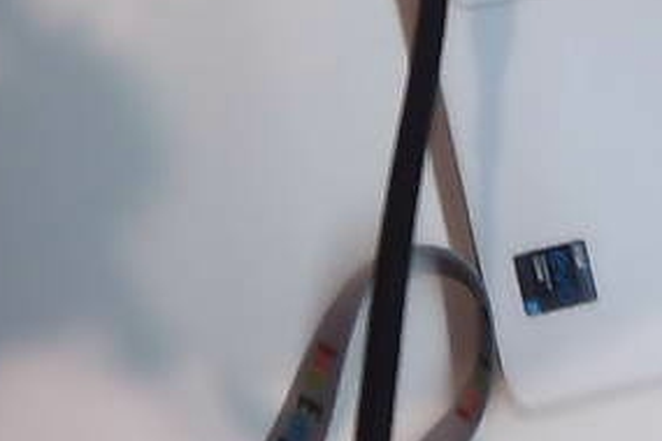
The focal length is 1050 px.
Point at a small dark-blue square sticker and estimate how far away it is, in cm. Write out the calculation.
Location: (556, 275)
Opposite edges: (518, 286), (590, 269)
Size in the image = sqrt((590 - 518)**2 + (286 - 269)**2) = 74 px
Actual size ~ 1.8 cm
Distance from the camera = focal length * actual size / size in the image = 1050 * 1.8 / 74 = 25.5 cm
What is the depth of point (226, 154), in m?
0.241
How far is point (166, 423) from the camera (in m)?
0.232
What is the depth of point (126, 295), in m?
0.233
